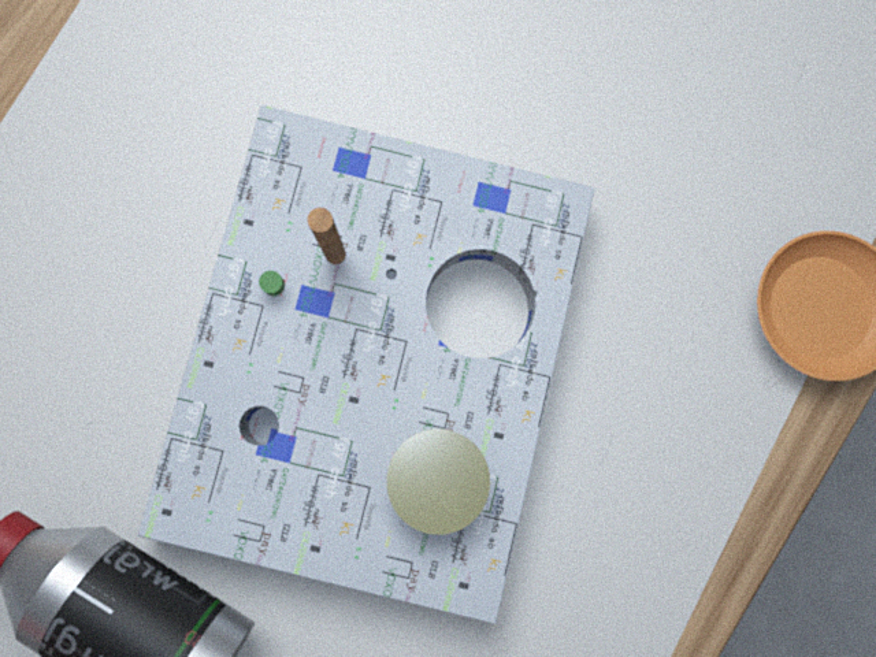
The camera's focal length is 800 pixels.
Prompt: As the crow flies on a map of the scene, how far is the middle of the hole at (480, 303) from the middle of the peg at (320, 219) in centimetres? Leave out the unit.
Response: 7.4

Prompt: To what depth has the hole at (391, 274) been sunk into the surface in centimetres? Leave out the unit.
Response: 0.7

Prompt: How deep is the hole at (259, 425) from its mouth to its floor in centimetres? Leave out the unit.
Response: 2.4

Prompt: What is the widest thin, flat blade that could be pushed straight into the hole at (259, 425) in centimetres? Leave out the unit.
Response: 1.9

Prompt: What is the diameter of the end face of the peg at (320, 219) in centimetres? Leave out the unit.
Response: 1.0

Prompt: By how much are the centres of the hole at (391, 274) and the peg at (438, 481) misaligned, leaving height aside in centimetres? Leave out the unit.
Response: 9.9

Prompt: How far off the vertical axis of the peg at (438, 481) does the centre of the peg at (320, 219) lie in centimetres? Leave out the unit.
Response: 11.7

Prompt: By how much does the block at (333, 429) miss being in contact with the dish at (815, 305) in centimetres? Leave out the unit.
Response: 9.3

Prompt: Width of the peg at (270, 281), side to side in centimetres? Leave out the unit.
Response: 1.1

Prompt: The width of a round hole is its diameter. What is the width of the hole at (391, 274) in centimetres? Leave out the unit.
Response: 0.6

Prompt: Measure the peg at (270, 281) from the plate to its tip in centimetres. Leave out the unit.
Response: 0.9

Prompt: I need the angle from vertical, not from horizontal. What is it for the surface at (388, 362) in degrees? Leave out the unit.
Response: 90

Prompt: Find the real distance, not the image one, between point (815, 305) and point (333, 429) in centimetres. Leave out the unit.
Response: 25.3

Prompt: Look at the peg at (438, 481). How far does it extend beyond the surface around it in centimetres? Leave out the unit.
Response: 1.7

